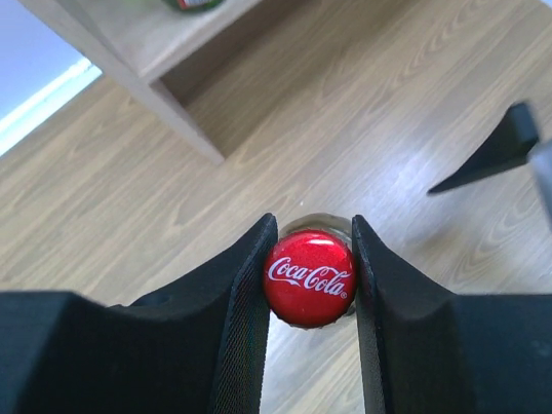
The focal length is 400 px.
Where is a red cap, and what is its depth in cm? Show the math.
Position in the image: (310, 283)
Edge pixels: (309, 230), (309, 327)
Size in pixels = 327 - 230 = 97 px
Real size ~ 2.6 cm
Distance = focal length * real size / size in pixels = 400 * 2.6 / 97 = 10.7 cm
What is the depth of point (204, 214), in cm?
48.8
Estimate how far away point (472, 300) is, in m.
0.034
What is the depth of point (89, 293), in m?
0.471
